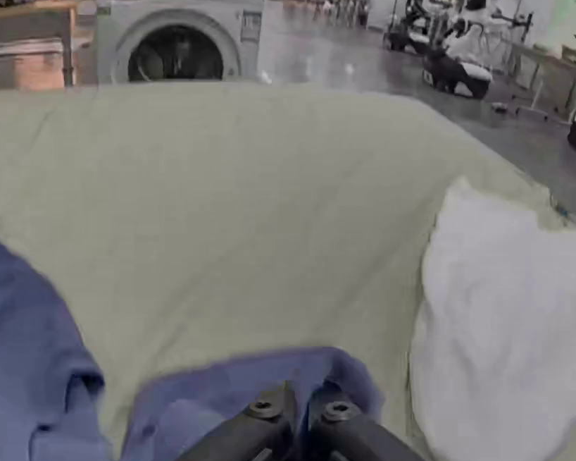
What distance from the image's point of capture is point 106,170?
1.570 ft

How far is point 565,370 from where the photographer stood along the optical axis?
27.1cm

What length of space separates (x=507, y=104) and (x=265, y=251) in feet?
14.873

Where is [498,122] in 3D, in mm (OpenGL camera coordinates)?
(1975, 1002, -3337)

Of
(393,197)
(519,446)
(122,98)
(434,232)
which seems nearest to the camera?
(519,446)

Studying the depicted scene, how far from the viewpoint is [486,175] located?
616 millimetres

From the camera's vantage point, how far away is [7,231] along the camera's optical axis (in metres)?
0.357

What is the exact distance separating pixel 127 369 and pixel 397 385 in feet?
0.641

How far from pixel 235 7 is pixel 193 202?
1.082 meters

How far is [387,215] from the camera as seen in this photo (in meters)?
0.469

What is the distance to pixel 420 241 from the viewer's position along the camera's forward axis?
43.1 centimetres

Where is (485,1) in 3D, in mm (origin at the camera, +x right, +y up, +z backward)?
(2011, 2323, -3314)

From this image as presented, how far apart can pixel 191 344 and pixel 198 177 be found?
255 mm

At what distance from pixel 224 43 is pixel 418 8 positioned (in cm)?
597.1

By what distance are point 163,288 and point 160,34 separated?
48.93 inches

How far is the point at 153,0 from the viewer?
1163 millimetres

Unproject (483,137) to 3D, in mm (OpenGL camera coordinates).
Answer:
(1541, 720, -2859)

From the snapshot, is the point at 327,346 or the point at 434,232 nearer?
the point at 327,346

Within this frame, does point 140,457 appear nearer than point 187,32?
Yes

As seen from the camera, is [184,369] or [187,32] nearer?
[184,369]

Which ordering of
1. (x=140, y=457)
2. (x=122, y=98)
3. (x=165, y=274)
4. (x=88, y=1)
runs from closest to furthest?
(x=140, y=457)
(x=165, y=274)
(x=122, y=98)
(x=88, y=1)

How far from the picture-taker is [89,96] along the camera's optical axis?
718 mm

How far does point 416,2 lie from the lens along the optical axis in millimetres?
5822
